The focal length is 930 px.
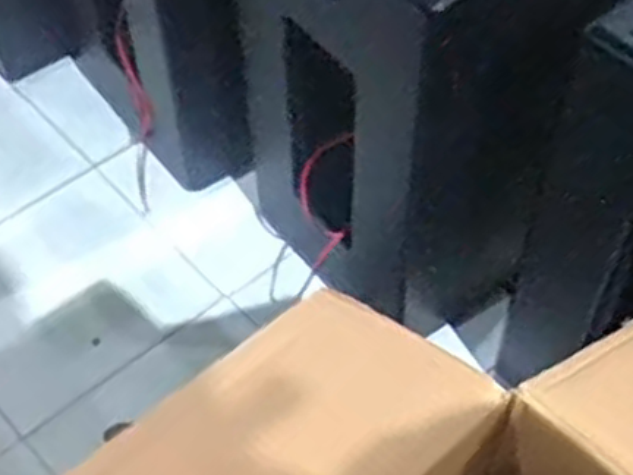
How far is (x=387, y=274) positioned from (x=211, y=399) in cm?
81.1

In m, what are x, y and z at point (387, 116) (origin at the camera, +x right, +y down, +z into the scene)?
(0.092, -0.154, 1.210)

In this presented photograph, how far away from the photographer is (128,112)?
171.3cm

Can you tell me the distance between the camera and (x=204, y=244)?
5.488 feet

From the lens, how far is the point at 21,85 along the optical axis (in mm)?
1847

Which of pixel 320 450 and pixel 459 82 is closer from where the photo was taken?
pixel 320 450

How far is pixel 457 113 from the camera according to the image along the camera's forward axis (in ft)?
3.687

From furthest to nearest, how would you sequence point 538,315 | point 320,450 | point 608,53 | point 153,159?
point 153,159 → point 538,315 → point 608,53 → point 320,450

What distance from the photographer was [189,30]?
1381 millimetres

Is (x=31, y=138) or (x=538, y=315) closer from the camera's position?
(x=538, y=315)

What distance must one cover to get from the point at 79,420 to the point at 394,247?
0.560m

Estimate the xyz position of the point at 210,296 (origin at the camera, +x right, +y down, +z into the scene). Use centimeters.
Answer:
(-18.1, 10.3, 160.3)

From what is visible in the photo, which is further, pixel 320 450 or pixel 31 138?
pixel 31 138

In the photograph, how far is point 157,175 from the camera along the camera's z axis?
1.754 meters

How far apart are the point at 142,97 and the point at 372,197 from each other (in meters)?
0.497

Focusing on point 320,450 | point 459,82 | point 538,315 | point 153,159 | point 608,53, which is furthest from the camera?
point 153,159

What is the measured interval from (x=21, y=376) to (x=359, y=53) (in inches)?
30.14

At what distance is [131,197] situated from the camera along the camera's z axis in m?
1.730

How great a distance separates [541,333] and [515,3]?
1.869ft

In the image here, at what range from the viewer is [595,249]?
45.97 inches

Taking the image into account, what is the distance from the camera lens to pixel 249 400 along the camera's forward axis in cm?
65.8

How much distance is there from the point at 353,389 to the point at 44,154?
1.275 metres

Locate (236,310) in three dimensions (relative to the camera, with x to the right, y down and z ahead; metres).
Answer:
(-0.135, 0.124, 1.584)
